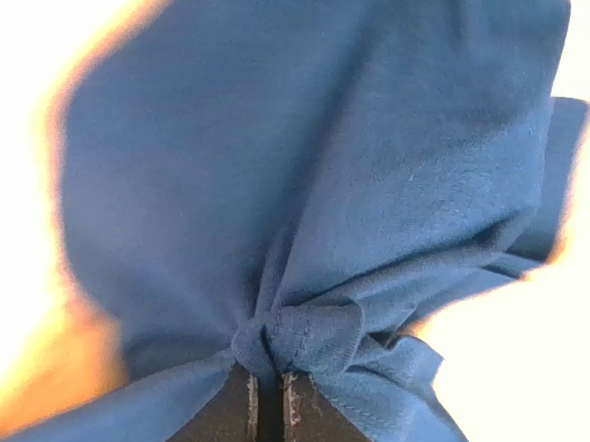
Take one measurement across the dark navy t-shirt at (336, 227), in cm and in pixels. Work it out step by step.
Actual size ~ 19.4 cm
Opposite edges: (63, 216), (552, 236)
Size in pixels = sqrt((552 - 63)**2 + (236 - 216)**2) = 489 px
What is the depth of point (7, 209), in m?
0.198
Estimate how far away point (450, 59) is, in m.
0.164
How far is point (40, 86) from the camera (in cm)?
18.0
